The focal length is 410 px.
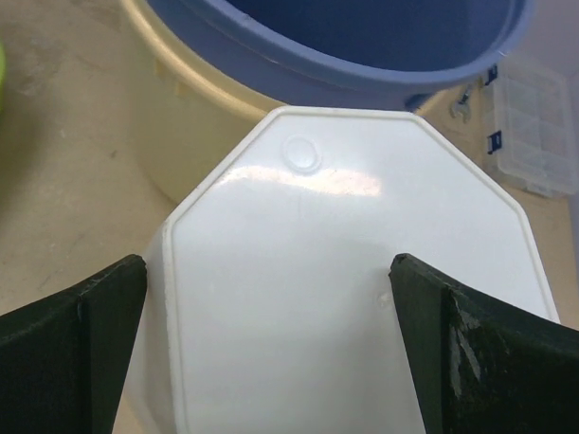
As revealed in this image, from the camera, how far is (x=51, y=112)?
40.7 centimetres

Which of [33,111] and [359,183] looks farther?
[33,111]

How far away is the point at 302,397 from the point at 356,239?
0.058 m

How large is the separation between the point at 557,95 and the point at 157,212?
0.608m

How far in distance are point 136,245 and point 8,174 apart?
13.6 centimetres

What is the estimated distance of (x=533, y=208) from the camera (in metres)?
0.599

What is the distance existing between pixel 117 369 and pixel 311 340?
61 millimetres

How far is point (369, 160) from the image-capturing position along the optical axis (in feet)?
0.542

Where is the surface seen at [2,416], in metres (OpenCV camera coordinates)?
(-0.050, 0.035, 0.068)

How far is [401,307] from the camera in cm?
14.1

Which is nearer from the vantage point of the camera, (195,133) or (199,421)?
(199,421)

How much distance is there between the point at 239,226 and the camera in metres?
0.142

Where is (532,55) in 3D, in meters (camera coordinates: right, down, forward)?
(0.394, -0.263, 0.683)

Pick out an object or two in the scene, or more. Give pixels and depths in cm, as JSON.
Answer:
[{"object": "base-up white container", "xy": [356, 214], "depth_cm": 15.7}]

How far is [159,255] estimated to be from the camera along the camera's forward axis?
0.444 ft

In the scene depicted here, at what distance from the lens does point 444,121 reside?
0.593m

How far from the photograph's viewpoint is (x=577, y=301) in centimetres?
57.6

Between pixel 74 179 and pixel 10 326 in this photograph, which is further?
pixel 74 179
